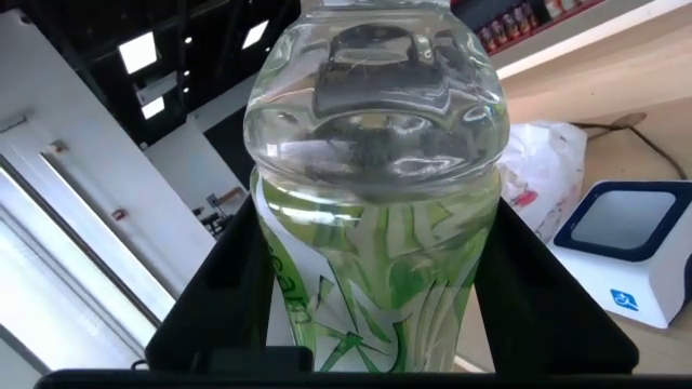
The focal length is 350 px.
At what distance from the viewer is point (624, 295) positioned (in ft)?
0.945

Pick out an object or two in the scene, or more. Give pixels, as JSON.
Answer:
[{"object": "bottle", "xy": [372, 216]}]

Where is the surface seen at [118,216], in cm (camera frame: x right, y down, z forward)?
(-200.4, 19.3, 313.1)

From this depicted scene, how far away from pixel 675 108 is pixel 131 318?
3465mm

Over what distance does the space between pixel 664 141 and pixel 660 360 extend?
34.2 centimetres

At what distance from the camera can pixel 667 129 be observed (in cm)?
49.1

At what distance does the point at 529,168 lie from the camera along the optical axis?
1.870 feet

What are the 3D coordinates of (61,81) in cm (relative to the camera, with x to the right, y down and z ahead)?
(-221.2, -88.8, 275.2)

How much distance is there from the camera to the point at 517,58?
589 millimetres

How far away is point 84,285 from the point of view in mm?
2850

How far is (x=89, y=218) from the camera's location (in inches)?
121.61

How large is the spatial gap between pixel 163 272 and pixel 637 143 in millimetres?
3512

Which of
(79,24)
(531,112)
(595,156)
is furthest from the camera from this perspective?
(79,24)

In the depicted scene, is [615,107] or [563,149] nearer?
[563,149]

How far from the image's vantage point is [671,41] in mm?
494

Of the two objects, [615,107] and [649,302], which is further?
[615,107]

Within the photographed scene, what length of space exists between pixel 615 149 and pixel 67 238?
145.81 inches

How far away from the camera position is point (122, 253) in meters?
3.080
